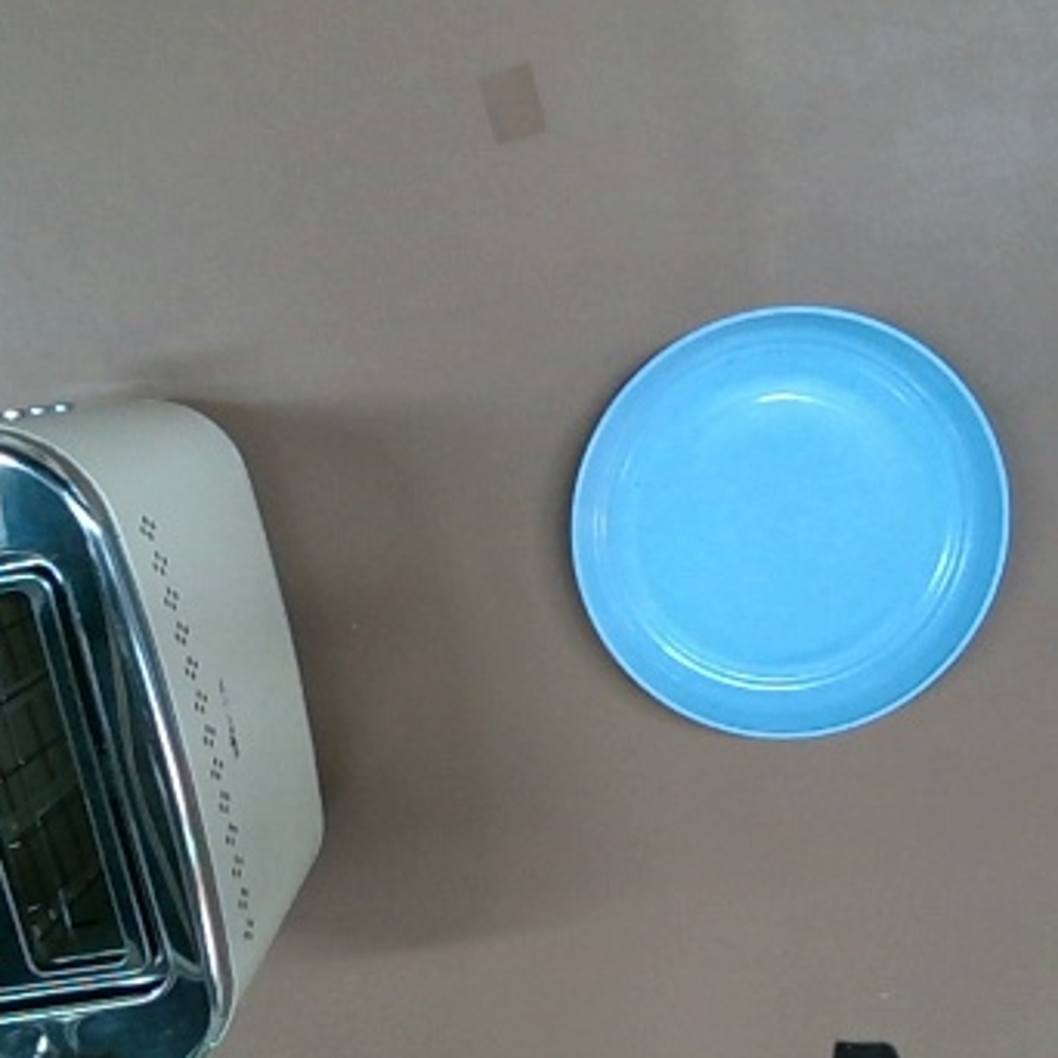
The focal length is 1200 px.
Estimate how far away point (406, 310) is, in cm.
54.9
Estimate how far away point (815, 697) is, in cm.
57.5
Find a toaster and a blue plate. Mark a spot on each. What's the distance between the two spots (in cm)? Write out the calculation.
Toaster: pixel (60, 564), depth ≈ 39.3 cm
Blue plate: pixel (793, 496), depth ≈ 55.7 cm
Difference in the image plane ≈ 27.5 cm
Depth difference = 55.7 - 39.3 = 16.4 cm
Distance = sqrt(difference in the image plane^2 + depth difference^2) = sqrt(27.5^2 + 16.4^2) = 32.0 cm
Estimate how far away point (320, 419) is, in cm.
56.1
